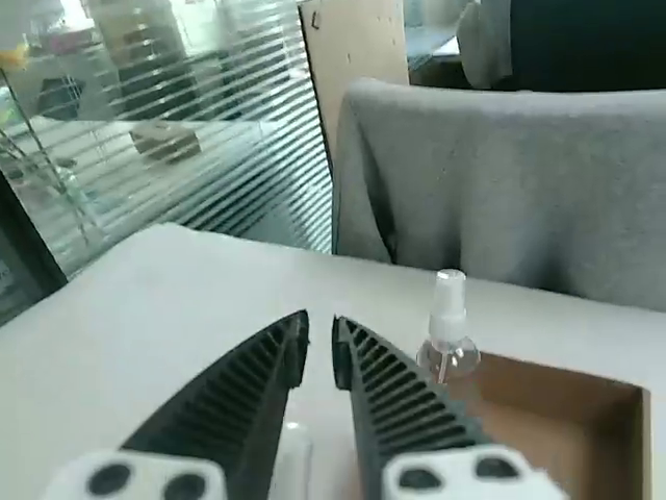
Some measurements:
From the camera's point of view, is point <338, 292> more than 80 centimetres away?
no
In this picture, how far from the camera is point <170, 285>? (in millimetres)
611 millimetres
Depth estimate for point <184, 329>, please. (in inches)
20.8 inches
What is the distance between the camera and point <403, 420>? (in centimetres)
8.9 centimetres
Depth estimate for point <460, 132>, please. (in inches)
16.4 inches
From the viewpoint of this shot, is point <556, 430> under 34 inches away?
yes
